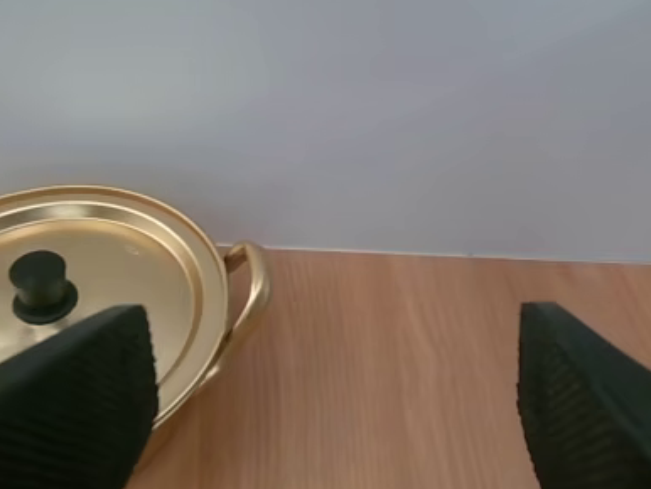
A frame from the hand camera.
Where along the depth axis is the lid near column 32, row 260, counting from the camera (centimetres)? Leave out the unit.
30.8

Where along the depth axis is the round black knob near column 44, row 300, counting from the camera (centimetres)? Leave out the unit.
30.9

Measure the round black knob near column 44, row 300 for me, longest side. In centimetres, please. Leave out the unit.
3.4

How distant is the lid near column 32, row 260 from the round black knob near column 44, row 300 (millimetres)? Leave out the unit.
20

